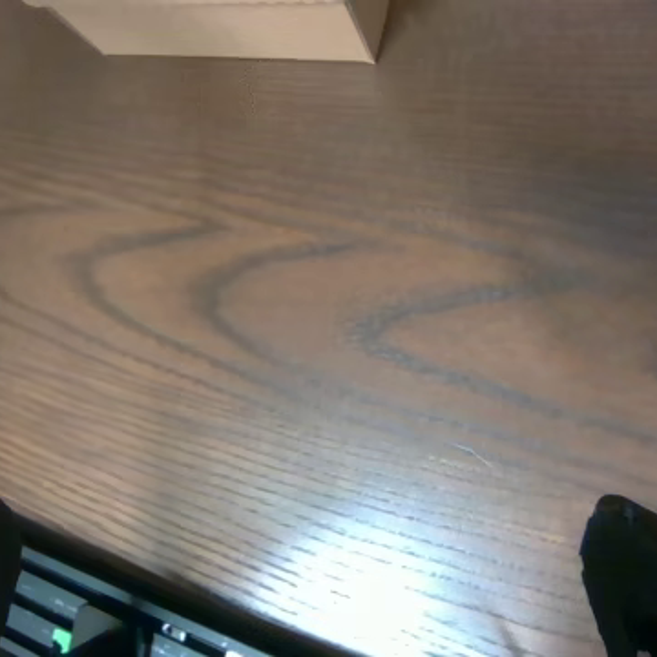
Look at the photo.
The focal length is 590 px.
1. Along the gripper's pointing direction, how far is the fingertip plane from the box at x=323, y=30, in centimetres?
26.4 cm
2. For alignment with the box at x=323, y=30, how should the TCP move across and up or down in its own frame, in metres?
right by 0.014 m, then up by 0.084 m
